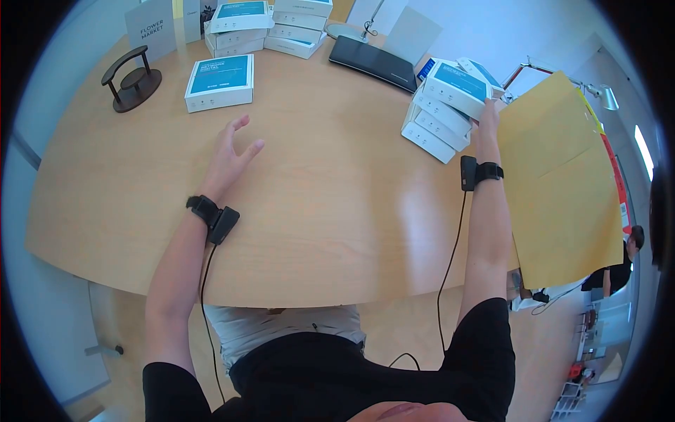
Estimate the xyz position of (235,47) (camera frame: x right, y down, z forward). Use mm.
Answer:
(-310, -524, 476)

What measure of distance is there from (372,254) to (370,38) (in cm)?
93.4

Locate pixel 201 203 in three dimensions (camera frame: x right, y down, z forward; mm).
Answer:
(-221, -20, 313)

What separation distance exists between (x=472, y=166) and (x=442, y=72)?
0.284m

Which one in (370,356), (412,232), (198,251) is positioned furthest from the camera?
(370,356)

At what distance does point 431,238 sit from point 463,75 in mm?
483

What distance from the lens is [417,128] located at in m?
0.558

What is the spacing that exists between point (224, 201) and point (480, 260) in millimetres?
488

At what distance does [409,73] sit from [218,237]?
852 millimetres

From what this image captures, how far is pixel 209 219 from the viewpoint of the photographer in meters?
0.338

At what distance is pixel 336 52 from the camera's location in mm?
607

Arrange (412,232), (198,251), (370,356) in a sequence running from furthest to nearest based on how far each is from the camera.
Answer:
(370,356) → (412,232) → (198,251)

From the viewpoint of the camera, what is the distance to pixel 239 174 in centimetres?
36.5

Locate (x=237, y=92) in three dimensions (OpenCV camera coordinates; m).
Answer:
(-0.233, -0.293, 0.424)

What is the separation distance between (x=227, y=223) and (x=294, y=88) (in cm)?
43.6

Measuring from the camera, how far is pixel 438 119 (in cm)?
50.2

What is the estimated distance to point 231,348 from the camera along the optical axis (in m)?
0.469

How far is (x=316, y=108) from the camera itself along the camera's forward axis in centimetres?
54.2

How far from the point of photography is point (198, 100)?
1.295ft

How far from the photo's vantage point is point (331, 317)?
0.595 metres

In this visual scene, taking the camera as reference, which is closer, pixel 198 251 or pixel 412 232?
pixel 198 251

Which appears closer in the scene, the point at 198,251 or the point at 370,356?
the point at 198,251
